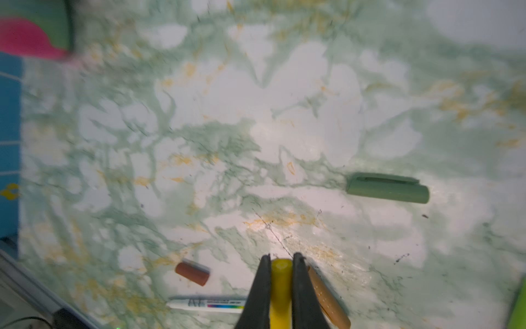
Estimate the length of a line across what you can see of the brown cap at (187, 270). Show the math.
Real size ≈ 4.2 cm
Edge pixels: (176, 265), (207, 280)
Size in the image = √((207 - 176)² + (280 - 265)²) = 34 px
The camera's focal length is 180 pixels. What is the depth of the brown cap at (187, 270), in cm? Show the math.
Depth = focal length · real size / size in the image = 180 · 4.2 / 34 = 22.2 cm
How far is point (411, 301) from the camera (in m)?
0.15
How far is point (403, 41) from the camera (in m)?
0.14
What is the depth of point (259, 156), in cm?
18.2
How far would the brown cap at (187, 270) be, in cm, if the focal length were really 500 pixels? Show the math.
Depth = focal length · real size / size in the image = 500 · 4.2 / 34 = 61.8 cm
